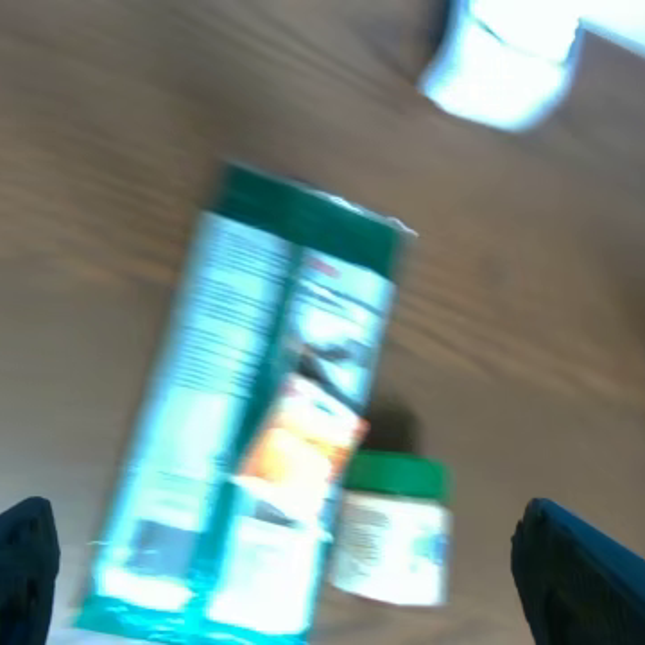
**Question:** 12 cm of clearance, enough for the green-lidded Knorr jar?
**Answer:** Yes.

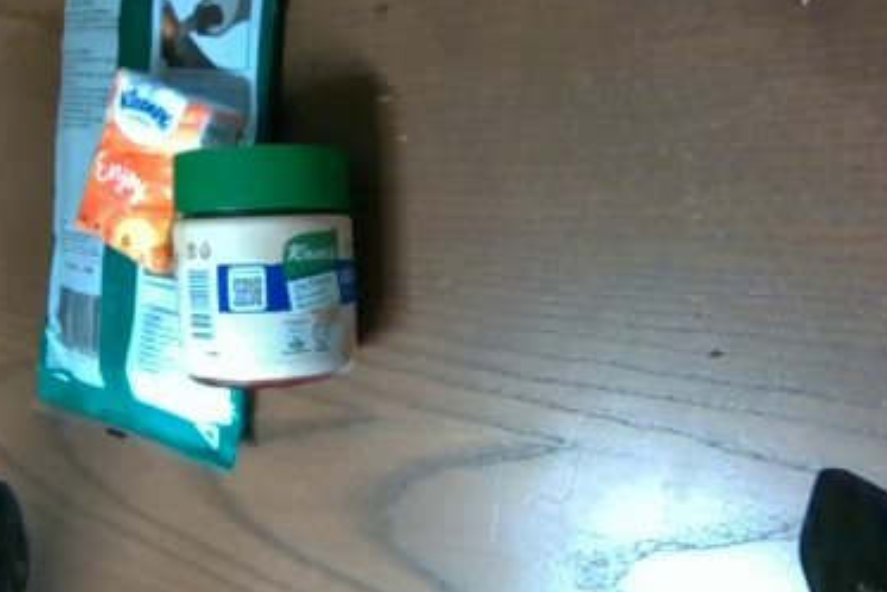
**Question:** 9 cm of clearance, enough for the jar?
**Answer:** Yes.

